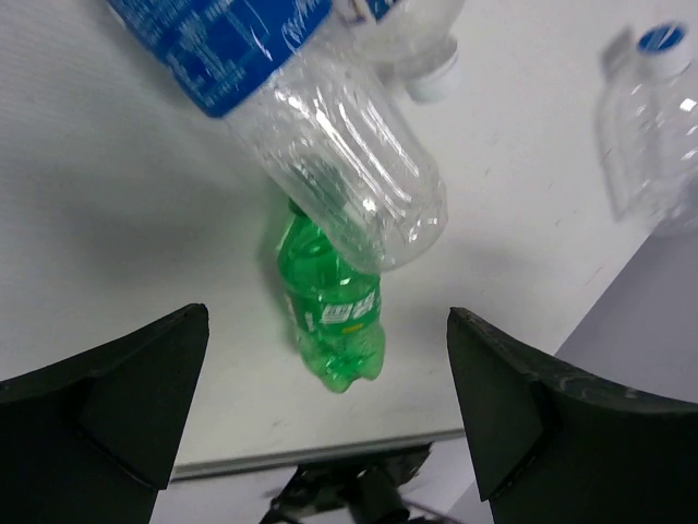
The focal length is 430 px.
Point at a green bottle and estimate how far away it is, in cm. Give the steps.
Position in the image: (333, 299)
Edge pixels: (289, 304), (378, 281)
Size in the image = √((378 - 289)² + (304 - 281)²) = 92 px
Actual size ≈ 5.6 cm
Depth = focal length · actual size / size in the image = 430 · 5.6 / 92 = 26.2 cm
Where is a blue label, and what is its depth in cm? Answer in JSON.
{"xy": [221, 46], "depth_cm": 13.8}
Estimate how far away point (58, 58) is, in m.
0.18
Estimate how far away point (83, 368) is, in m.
0.09
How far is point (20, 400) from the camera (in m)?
0.07
